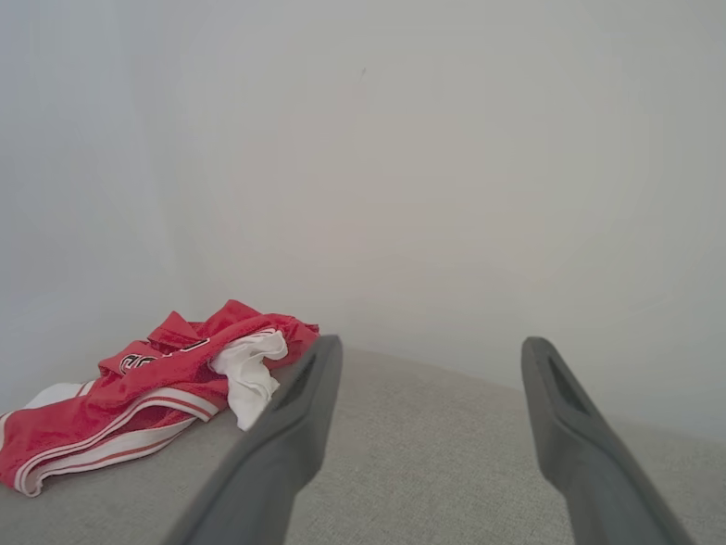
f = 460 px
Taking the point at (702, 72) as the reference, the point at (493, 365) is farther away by 24.5 centimeters.
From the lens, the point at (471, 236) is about 62.7 centimeters away.
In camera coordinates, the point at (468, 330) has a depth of 67.3 centimeters.
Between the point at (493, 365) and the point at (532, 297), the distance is 13.3 centimeters.
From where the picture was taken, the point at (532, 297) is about 59.4 centimeters away.
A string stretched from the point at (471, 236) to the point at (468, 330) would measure 14.6 centimeters.
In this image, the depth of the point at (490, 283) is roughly 62.9 centimeters.
